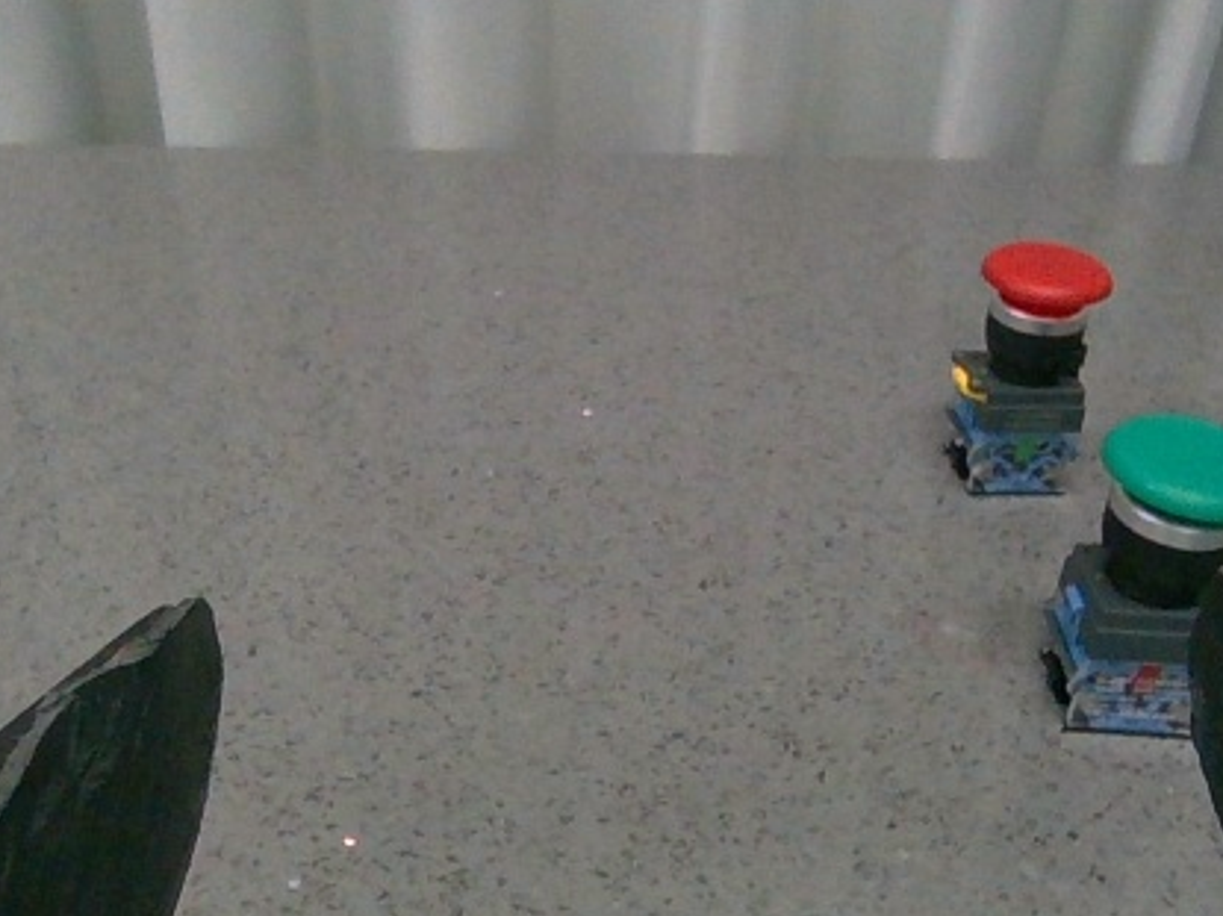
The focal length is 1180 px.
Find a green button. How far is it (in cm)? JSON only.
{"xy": [1183, 466], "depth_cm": 26.6}
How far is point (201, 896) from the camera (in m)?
0.250
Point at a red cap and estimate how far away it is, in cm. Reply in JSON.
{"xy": [1038, 275], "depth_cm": 35.5}
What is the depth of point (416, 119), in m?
0.678
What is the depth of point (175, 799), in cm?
8.9
